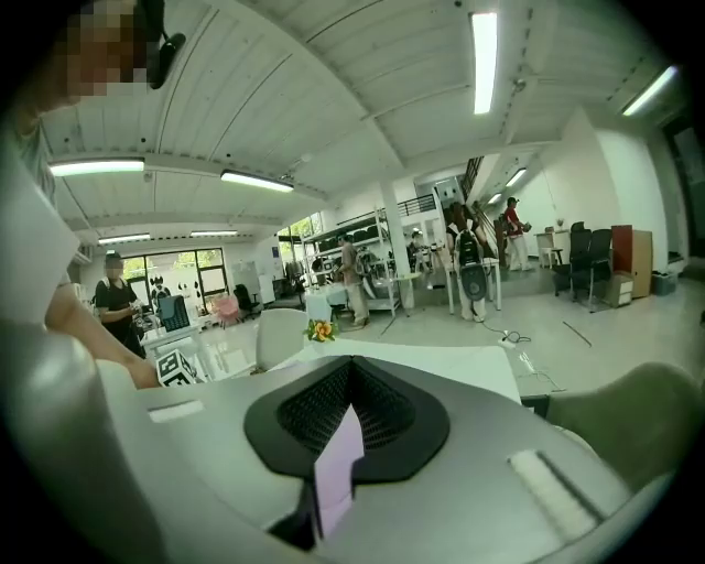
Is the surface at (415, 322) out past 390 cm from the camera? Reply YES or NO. NO
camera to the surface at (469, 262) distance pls 186.0 cm
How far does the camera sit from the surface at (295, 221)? 448.2 cm
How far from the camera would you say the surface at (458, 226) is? 193.4 cm
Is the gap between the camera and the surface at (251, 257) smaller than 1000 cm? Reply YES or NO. YES
